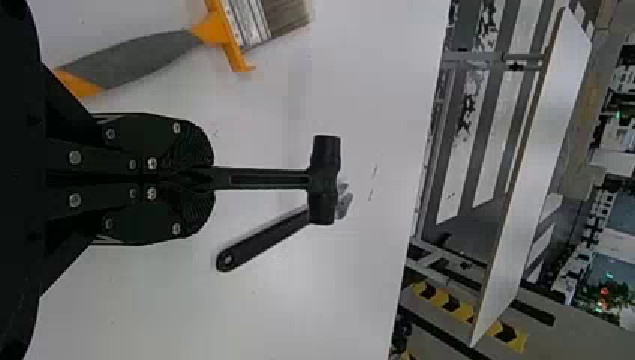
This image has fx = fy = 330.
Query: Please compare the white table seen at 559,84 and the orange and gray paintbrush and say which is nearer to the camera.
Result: The orange and gray paintbrush.
